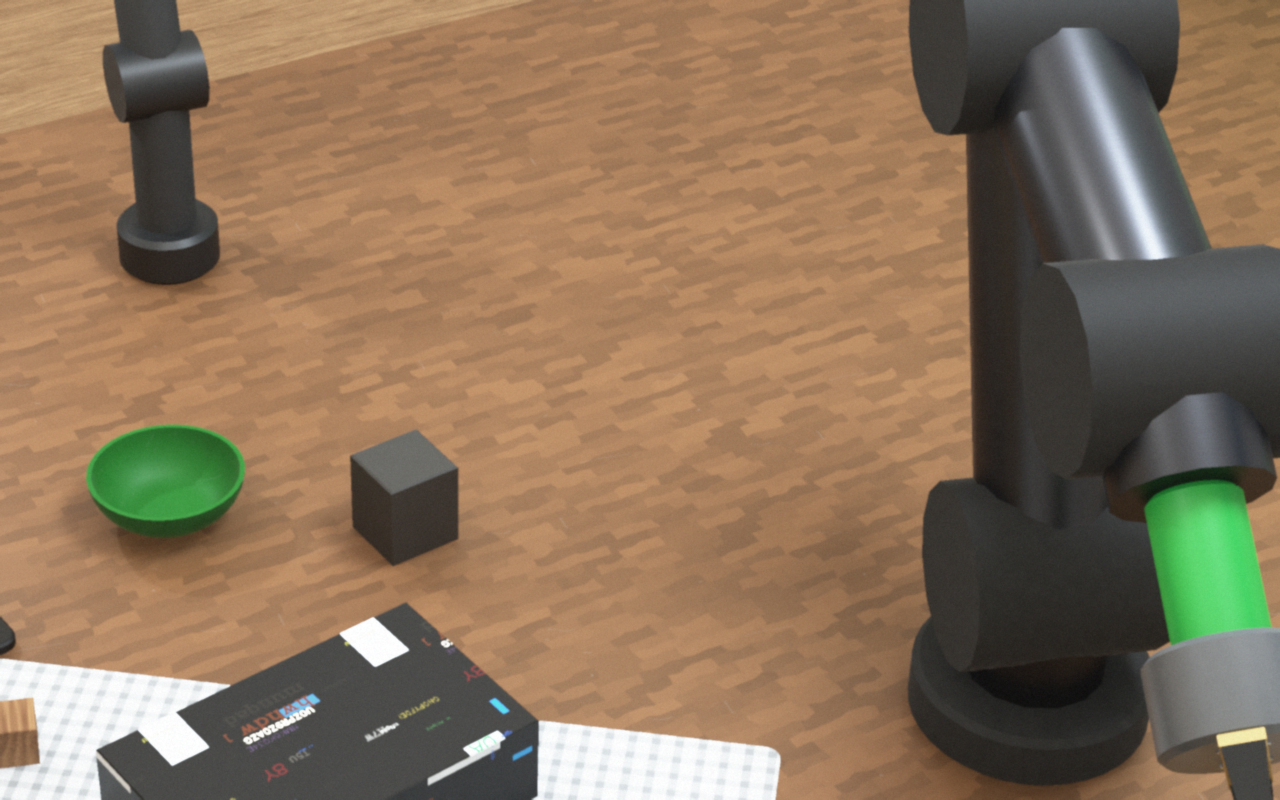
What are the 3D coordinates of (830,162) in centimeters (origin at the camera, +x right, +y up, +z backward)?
(14.2, 17.7, -210.9)

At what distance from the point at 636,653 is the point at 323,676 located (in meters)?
0.20

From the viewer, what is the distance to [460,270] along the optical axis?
77.77 inches

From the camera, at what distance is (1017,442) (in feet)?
4.97

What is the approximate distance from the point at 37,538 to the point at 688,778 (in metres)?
0.44

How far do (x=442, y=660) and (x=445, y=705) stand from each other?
3.7 cm

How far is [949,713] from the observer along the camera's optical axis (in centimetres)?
157.4

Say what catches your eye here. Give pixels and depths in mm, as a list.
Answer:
- block (404, 497): 1685 mm

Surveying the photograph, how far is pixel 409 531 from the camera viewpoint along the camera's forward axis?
1703 mm

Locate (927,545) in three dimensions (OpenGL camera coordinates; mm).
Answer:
(162, -82, -1595)

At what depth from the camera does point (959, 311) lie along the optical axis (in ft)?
6.41

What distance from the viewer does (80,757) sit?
61.76 inches

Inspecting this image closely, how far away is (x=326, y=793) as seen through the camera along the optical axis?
147.0 cm

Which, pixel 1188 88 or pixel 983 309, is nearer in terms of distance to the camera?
pixel 983 309

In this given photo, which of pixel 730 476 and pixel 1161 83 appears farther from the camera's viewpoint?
pixel 730 476

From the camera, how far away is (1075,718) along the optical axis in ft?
5.15

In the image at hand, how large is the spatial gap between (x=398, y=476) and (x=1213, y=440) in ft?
1.81

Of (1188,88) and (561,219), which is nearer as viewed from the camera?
(561,219)
